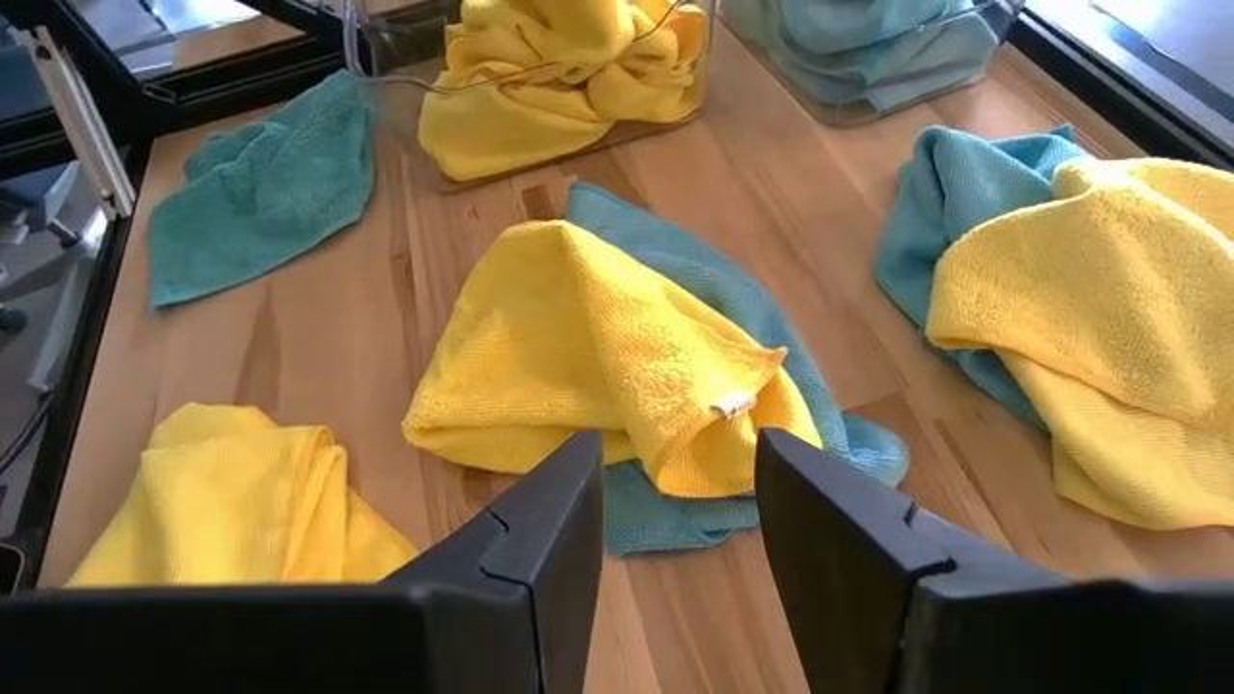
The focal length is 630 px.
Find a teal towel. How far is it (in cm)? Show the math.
Pixel: (276, 191)
Edge pixels: (149, 249), (369, 137)
Span in the image = sqrt((369 - 149)^2 + (249 - 137)^2) = 247 px
Real span ≈ 18.6 cm
Distance from the camera = focal length * real span / span in the image = 630 * 18.6 / 247 = 47.4 cm
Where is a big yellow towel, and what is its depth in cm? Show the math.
Pixel: (592, 60)
Edge pixels: (442, 90), (702, 90)
Span in the image = 702 - 442 = 260 px
Real span ≈ 19.7 cm
Distance from the camera = focal length * real span / span in the image = 630 * 19.7 / 260 = 47.7 cm
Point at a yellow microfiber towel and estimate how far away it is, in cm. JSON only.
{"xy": [581, 347], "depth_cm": 32.2}
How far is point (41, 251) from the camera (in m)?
1.58
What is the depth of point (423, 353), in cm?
40.0
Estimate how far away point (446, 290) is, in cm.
42.7
